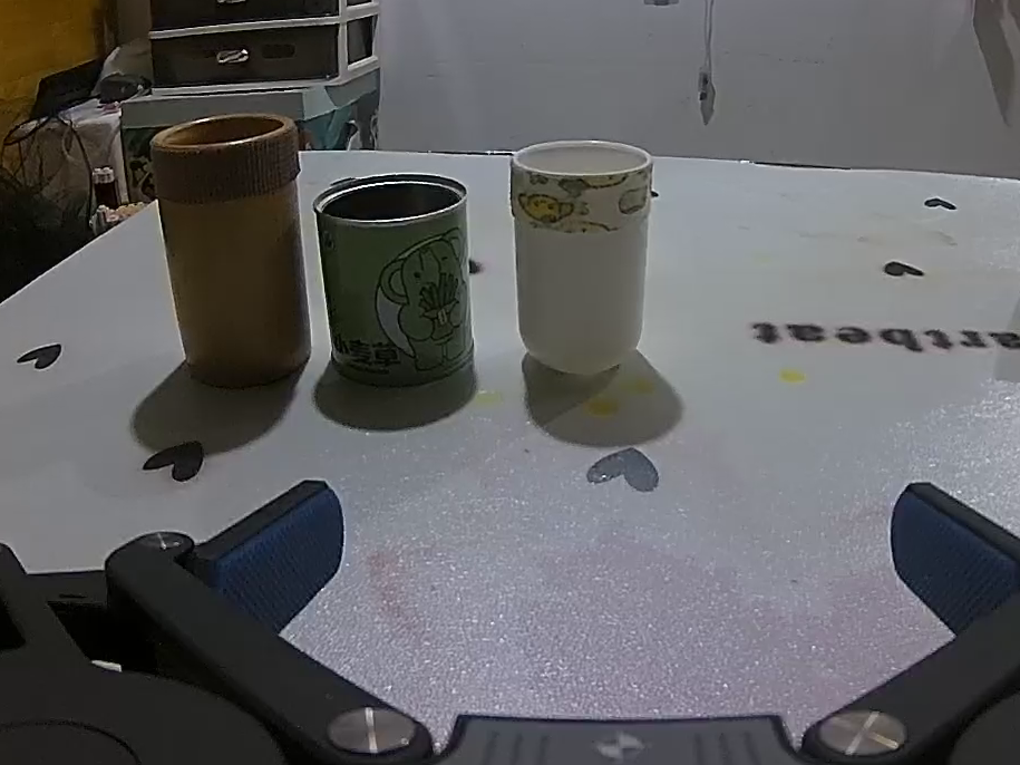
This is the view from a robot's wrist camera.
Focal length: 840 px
Q: If the white paper cup located at (x=578, y=193) were picked up and set down at the brown-sleeved cup located at (x=225, y=173), which way would it have moved across the image: left or right?
A: left
Q: Is the green cup located at (x=392, y=233) less wide than 0.043 metres? (Y/N)
A: N
Q: For the white paper cup located at (x=578, y=193), the stationary target, which direction must the green cup located at (x=392, y=233) be moved horizontally in the image?
A: right
Q: With the gripper camera view in mind, would the white paper cup located at (x=578, y=193) be wider than 0.03 metres? (Y/N)
A: Y
